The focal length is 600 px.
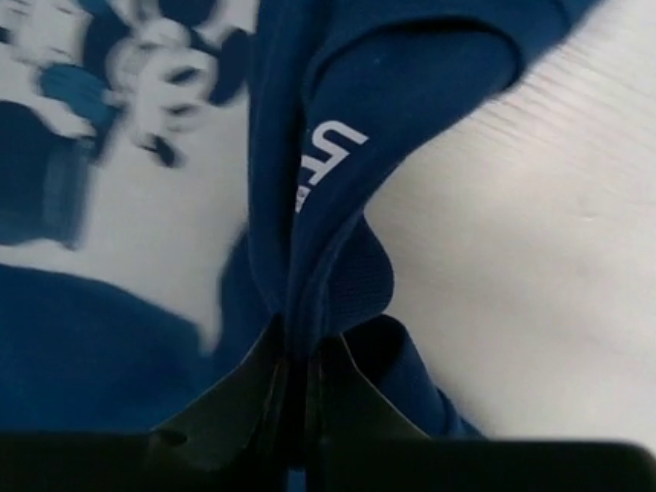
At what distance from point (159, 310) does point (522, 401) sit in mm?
162

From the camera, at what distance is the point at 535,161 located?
0.235 m

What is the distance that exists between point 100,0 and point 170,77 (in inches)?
1.50

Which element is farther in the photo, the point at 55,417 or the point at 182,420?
the point at 55,417

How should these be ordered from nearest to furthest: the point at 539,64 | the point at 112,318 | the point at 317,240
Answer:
the point at 317,240
the point at 539,64
the point at 112,318

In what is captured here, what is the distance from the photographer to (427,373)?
0.251 metres

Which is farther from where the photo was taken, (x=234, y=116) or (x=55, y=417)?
(x=55, y=417)

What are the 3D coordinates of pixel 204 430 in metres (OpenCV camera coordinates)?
(-0.016, 0.024, 0.078)

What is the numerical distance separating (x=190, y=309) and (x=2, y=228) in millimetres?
86

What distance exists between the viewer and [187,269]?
0.826 feet

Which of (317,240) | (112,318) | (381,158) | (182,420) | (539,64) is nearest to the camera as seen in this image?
(182,420)

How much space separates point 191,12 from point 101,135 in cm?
6.0

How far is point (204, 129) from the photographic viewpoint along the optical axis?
238 mm

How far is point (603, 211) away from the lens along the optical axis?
0.238m

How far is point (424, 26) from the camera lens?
192mm

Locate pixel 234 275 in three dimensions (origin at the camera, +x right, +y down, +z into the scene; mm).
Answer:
(-39, 13, 251)

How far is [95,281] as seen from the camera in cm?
25.6

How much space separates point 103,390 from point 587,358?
0.213m

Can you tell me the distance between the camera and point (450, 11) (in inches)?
7.69

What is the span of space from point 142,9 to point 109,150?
5.6cm

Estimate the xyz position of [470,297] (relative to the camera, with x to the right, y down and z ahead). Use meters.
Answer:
(0.059, 0.021, 0.249)

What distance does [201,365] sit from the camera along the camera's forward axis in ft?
0.856
